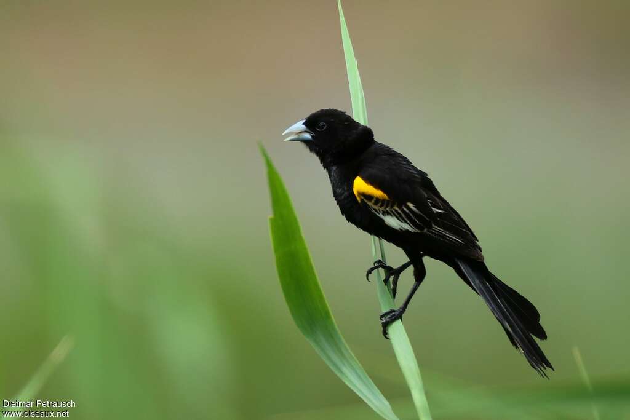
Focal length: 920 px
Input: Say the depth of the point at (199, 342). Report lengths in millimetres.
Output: Somewhere near 363 mm.
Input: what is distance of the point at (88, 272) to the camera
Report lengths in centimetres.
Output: About 34.6 cm from the camera.
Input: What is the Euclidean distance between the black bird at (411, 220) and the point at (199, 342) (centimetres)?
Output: My estimate is 10.7 cm.
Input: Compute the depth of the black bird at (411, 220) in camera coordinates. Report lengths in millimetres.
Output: About 401 mm.
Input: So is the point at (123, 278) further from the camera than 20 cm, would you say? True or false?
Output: true
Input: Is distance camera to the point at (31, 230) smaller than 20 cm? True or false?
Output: false
